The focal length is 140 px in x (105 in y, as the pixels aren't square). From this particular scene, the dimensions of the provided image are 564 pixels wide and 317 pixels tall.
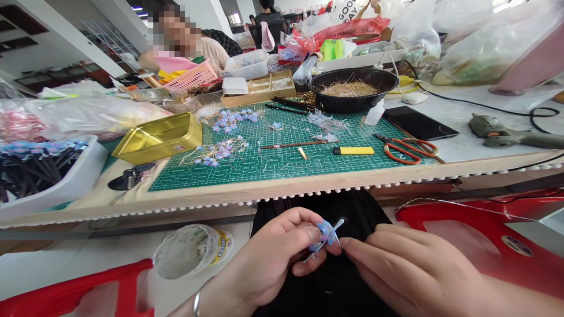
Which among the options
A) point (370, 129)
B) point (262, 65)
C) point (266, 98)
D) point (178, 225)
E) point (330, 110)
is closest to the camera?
point (370, 129)

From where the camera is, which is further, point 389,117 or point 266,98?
point 266,98

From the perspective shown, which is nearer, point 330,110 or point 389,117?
point 389,117

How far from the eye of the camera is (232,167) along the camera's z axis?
0.325 metres

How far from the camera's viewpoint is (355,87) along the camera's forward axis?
17.29 inches

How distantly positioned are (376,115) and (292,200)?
37.8cm

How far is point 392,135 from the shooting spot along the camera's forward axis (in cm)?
33.1

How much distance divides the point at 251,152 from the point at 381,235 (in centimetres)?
31.0

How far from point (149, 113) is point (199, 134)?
266mm

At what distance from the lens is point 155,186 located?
12.75 inches

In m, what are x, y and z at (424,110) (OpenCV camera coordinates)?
(0.352, -0.164, 0.354)

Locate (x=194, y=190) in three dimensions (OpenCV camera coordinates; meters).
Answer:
(-0.195, 0.088, 0.293)

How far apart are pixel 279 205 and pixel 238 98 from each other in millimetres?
539

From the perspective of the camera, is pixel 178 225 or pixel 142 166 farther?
pixel 178 225

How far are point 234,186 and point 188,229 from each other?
2.640ft

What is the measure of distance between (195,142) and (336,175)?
0.388 m

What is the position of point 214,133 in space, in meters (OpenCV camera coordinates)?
(-0.232, -0.111, 0.443)

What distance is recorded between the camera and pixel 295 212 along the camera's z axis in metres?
0.176

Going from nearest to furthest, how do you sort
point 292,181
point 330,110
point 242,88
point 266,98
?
point 292,181 < point 330,110 < point 242,88 < point 266,98

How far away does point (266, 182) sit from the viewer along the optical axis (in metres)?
0.283

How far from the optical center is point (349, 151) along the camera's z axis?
30.5 centimetres

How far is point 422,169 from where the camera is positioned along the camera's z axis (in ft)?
0.877

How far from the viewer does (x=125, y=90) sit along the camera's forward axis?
0.872 metres
